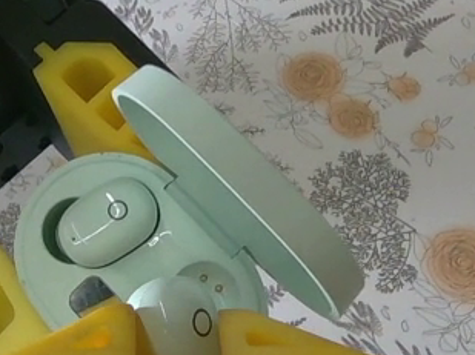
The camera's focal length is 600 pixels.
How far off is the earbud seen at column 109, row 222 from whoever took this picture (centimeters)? 12.5 cm or so.
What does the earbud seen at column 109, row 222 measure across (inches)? Around 0.6 in, I'd say.
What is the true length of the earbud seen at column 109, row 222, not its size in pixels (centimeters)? 2.2 cm, roughly.
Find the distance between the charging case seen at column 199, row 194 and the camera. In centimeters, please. About 12.9 cm from the camera.
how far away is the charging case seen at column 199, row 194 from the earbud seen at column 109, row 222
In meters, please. That's roughly 0.020 m.
